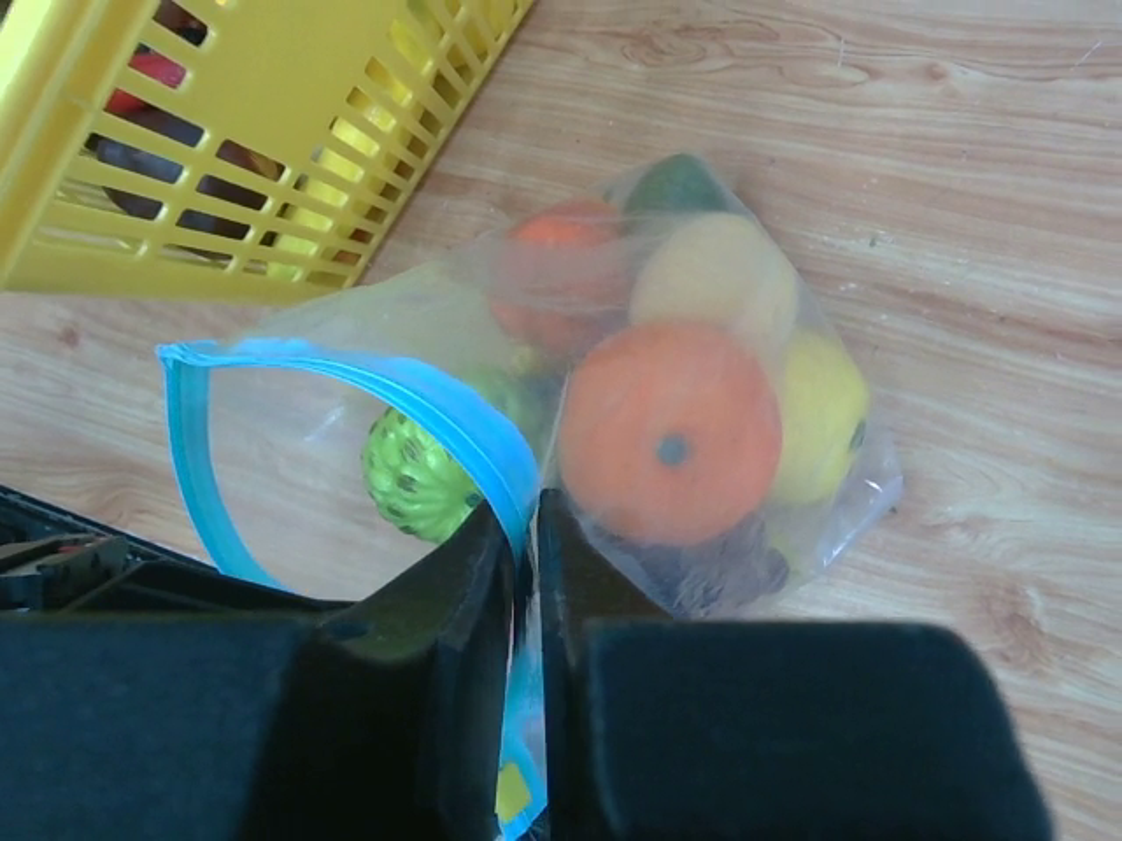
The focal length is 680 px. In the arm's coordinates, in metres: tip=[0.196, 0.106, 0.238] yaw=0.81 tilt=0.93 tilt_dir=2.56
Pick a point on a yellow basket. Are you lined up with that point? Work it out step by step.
Yellow basket: pixel (340, 95)
Going straight down, the gripper lands at: (526, 506)
Offset right in the image ≈ -0.113 m
Offset up in the image ≈ 0.163 m
Image right, in the arm's axes = (cos(yaw), sin(yaw)) = (cos(0.81), sin(0.81)) = (0.689, 0.724)
Image up, in the arm's axes = (-sin(yaw), cos(yaw)) = (-0.724, 0.689)
Move = offset right × image right + offset up × image up = -0.113 × (0.689, 0.724) + 0.163 × (-0.724, 0.689) = (-0.196, 0.030) m
New position = tip + move = (0.196, 0.106) + (-0.196, 0.030) = (0.000, 0.136) m
Length of the move = √((-0.196)² + 0.030²) = 0.198 m
Lined up (within 0.02 m)? 0.198 ≥ 0.02, so no
